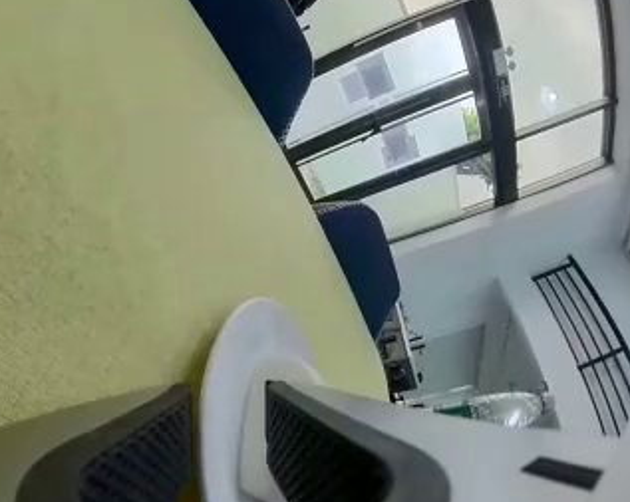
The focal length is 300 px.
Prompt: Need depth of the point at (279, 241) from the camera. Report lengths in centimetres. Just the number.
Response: 28

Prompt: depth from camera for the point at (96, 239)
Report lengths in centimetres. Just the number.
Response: 9

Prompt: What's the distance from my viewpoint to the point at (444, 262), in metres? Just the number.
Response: 4.31

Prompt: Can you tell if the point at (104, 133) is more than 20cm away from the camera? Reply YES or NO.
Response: NO.

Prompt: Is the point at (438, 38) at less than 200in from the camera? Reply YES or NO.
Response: YES.

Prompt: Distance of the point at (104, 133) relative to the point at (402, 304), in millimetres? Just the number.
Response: 4995

